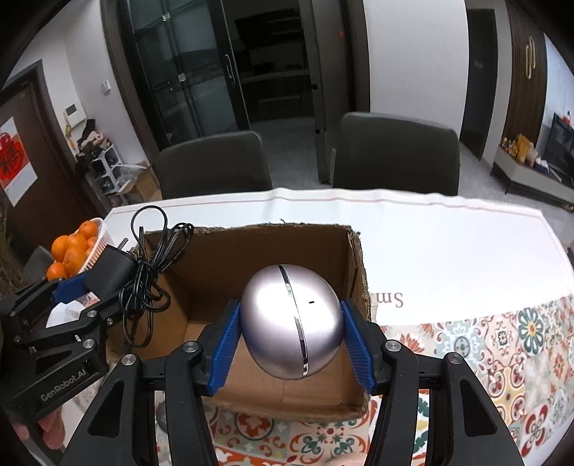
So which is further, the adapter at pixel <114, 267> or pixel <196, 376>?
The adapter at pixel <114, 267>, it's more distant.
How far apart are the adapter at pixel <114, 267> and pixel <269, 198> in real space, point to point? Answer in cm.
~37.4 cm
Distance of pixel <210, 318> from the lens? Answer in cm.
Looks like 28.5 cm.
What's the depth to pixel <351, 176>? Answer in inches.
23.3 in from the camera.
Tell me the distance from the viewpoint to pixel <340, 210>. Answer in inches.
Looks like 16.3 in.
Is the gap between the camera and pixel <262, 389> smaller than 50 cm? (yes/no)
Yes.
